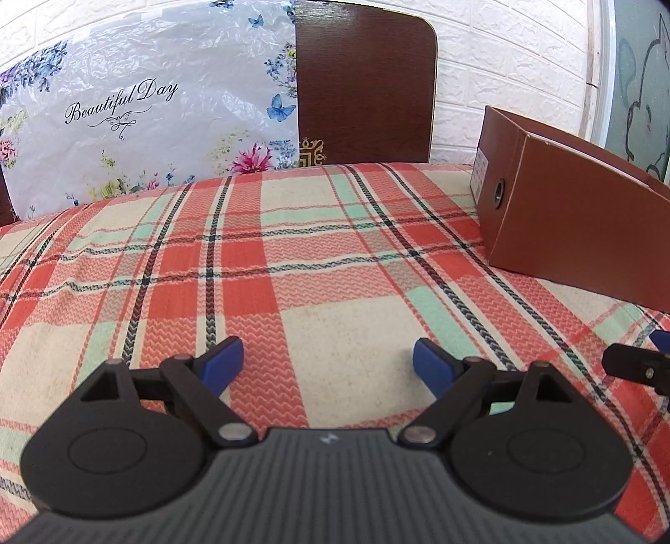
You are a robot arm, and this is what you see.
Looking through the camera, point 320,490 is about 4 cm away.
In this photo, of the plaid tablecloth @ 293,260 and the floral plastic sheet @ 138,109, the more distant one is the floral plastic sheet.
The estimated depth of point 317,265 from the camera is 22 cm.
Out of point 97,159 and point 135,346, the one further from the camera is point 97,159.
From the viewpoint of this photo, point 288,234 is 25 cm away.
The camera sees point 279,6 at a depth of 28 cm.
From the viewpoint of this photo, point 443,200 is 31 cm away.
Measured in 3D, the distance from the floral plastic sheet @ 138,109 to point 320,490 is 42 cm.
